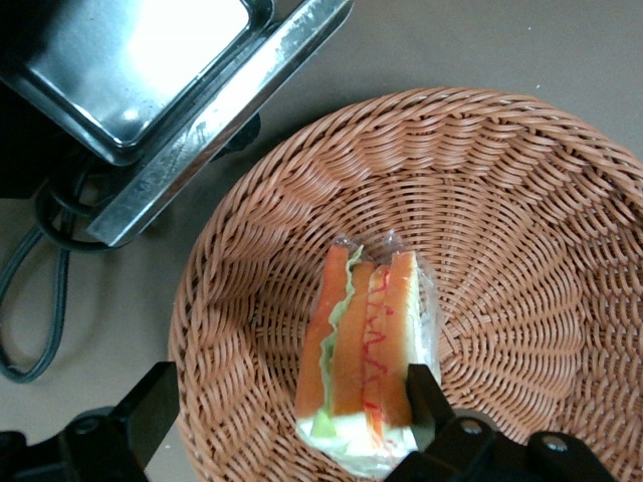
how far away is the spot at column 421, row 296 from the camera in this shot
(in centimetres) Digits only.
=> 19.9
Find the difference in distance from the camera, the spot at column 266, row 468 versus the spot at column 390, row 461. (in centimetres) Digits only.
=> 8.8
Estimate the distance from the camera to the spot at column 191, row 331. (in centimetres) Digits only.
=> 20.2
Which one is less deep in the scene, the spot at column 591, row 59 or the spot at column 76, row 111?
=> spot at column 76, row 111
How far does the spot at column 201, row 368 lie from the point of view of this shot (centimetres)? Digits only.
=> 21.1
